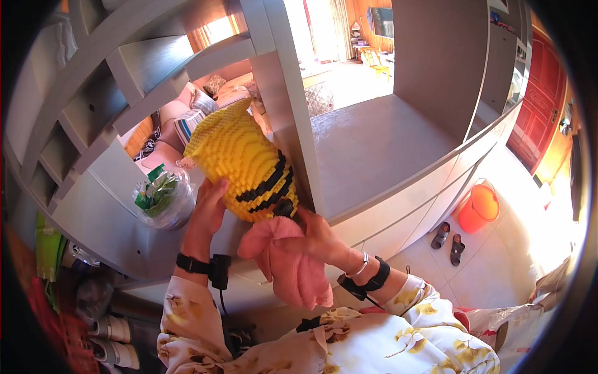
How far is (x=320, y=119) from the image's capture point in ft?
1.928

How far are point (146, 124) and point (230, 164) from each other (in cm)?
169.2

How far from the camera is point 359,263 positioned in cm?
27.1

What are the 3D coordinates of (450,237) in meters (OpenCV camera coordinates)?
(1.278, 0.484, 1.120)

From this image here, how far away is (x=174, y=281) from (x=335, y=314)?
39.2 centimetres

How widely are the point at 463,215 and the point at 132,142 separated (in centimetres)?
269.6

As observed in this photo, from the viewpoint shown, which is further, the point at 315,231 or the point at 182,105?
the point at 182,105

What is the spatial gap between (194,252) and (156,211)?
162 mm

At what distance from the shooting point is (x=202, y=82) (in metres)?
2.977

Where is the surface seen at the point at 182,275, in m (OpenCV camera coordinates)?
(-0.187, 0.163, 0.250)

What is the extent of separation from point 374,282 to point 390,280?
1.17 inches

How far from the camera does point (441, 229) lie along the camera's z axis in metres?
1.167

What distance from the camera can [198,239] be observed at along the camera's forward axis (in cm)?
28.5

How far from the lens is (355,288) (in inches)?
11.87

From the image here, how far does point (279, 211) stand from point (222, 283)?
179 millimetres

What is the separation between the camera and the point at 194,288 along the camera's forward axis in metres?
0.250

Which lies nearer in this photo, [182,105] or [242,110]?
[242,110]

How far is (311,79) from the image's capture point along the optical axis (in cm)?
186.1

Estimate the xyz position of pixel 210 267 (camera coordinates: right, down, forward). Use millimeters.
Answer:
(-151, 163, 298)

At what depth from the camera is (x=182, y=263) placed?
26.3 centimetres
